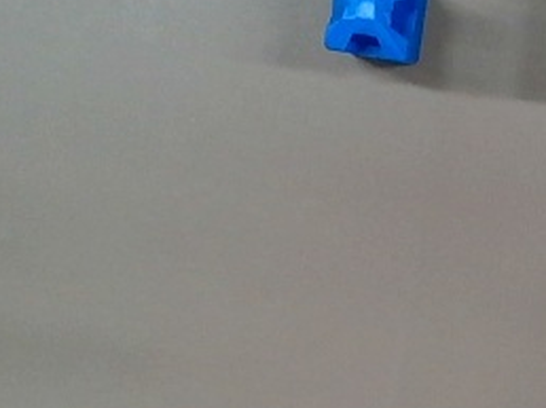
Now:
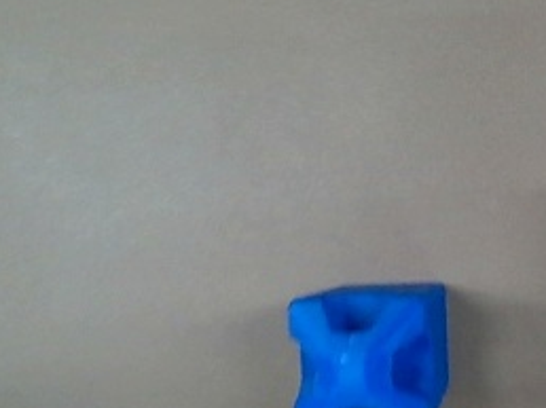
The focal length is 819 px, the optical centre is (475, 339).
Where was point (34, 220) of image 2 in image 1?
out of view
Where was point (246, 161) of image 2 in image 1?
out of view
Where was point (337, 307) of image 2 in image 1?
out of view
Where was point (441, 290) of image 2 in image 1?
out of view
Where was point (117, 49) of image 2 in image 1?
out of view
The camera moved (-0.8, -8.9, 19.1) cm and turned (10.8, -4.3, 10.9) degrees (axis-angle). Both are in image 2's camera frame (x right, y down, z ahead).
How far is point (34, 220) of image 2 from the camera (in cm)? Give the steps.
In image 1: out of view, so can't triangulate
Depth ≈ 33.9 cm
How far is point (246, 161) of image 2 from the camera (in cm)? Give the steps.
In image 1: out of view, so can't triangulate
Depth ≈ 33.4 cm
